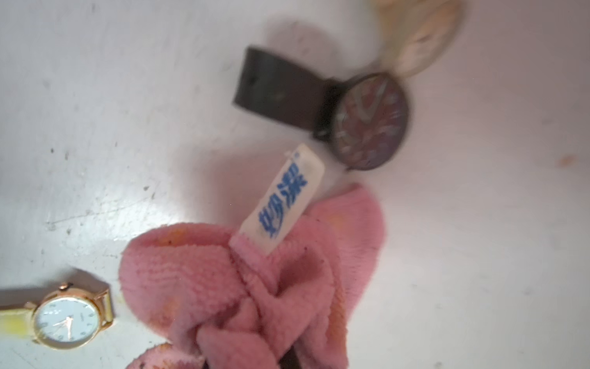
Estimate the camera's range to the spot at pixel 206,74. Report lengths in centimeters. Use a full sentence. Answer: The spot at pixel 206,74 appears at a camera distance of 10.9 cm.
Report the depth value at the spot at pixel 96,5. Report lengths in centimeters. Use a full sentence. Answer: The spot at pixel 96,5 has a depth from the camera of 9.3 cm.
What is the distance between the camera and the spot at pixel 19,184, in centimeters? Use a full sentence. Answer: The distance from the camera to the spot at pixel 19,184 is 10.3 cm.
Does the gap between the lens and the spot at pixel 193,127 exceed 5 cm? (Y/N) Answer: Y
